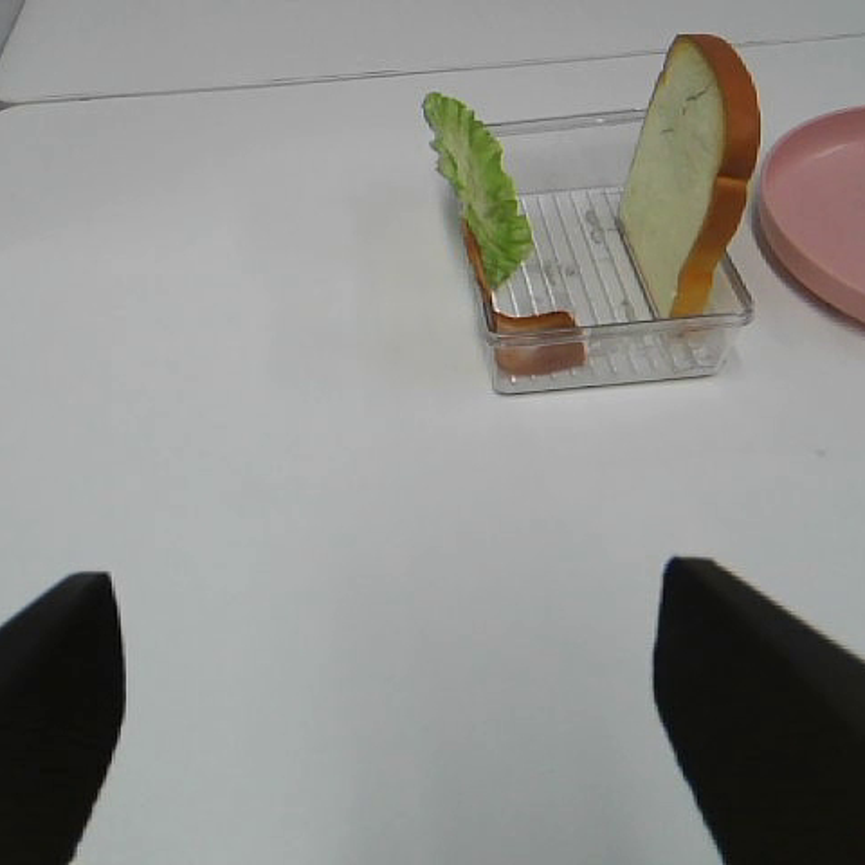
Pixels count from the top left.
TCP correction for the lettuce: Right 2 in, then up 1 in.
end effector to the lettuce axial: 16 in.
